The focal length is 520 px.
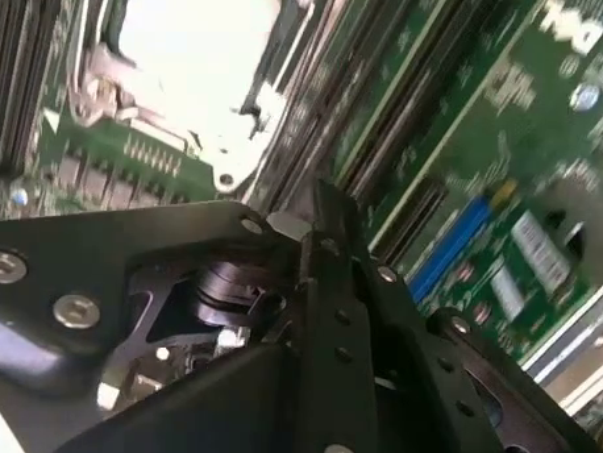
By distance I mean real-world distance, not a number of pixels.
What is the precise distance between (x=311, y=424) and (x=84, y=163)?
0.159 metres

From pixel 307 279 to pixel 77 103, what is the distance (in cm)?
12.2

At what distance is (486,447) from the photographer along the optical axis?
79mm

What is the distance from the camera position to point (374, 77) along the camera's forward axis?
0.171 meters

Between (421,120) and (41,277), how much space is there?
0.135 metres

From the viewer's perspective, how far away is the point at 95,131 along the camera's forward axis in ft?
0.614

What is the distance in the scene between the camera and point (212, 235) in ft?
0.365

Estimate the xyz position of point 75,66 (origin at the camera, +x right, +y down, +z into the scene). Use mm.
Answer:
(-75, -53, 172)

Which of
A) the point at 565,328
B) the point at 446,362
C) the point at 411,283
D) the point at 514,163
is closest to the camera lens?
the point at 446,362

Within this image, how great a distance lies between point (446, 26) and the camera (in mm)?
162

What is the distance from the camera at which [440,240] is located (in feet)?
0.658

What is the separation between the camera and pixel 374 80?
0.171 metres

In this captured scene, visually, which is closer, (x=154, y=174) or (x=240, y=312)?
(x=240, y=312)

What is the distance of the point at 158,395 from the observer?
0.072 metres

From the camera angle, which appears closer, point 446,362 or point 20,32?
point 446,362

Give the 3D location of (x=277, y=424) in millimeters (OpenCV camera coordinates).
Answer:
(-3, 28, 73)

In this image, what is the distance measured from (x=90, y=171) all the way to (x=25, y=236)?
0.120 m
